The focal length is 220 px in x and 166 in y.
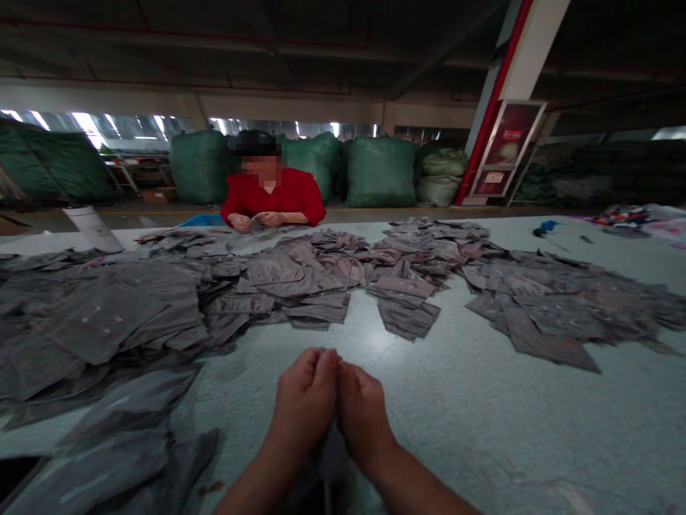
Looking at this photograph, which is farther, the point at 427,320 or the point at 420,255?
the point at 420,255

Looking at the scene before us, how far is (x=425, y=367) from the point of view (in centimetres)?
39.0

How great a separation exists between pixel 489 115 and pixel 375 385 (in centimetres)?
515.9

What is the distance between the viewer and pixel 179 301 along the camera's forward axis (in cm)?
41.8

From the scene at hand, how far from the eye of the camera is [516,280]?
0.60 meters

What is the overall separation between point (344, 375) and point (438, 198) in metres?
5.24

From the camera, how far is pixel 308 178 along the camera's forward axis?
1114 millimetres

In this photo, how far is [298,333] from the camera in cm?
47.1

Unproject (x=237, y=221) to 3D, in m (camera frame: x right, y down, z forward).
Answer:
(-0.396, -0.184, 0.855)

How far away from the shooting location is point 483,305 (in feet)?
1.75

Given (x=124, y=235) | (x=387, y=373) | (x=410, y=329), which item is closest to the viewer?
(x=387, y=373)

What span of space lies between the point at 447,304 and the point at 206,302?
1.789 feet

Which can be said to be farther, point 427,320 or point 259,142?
point 259,142

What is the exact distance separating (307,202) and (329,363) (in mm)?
995

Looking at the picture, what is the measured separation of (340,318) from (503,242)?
2.915 feet

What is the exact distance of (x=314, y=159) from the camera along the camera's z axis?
374.5cm

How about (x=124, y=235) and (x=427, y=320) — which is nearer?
(x=427, y=320)

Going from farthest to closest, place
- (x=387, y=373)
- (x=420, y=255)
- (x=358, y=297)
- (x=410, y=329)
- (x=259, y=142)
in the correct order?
(x=259, y=142) > (x=420, y=255) > (x=358, y=297) > (x=410, y=329) > (x=387, y=373)

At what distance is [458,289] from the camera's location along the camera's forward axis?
606 mm

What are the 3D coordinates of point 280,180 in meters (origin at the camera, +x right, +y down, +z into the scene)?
(-0.296, -0.492, 1.060)

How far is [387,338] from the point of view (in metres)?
0.45

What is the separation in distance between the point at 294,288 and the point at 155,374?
29.2 cm

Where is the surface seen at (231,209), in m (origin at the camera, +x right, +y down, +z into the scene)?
(-0.507, -0.291, 1.029)
